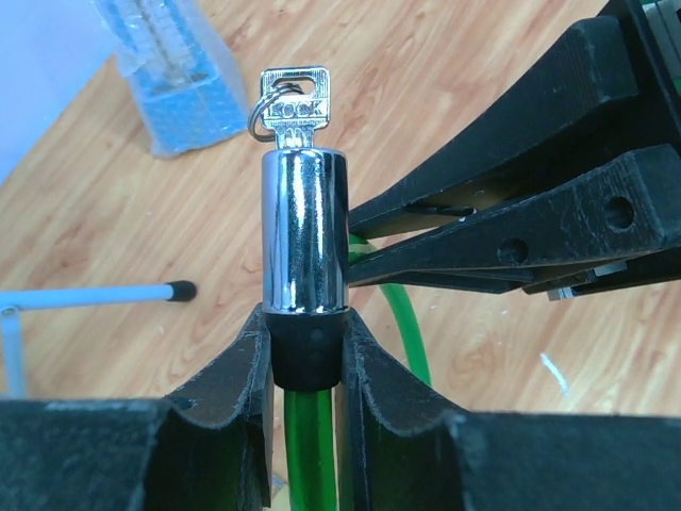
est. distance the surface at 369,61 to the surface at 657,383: 38 cm.
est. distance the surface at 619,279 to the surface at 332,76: 40 cm.
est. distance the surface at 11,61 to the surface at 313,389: 58 cm.
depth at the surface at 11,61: 47 cm.
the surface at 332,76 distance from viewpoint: 48 cm.
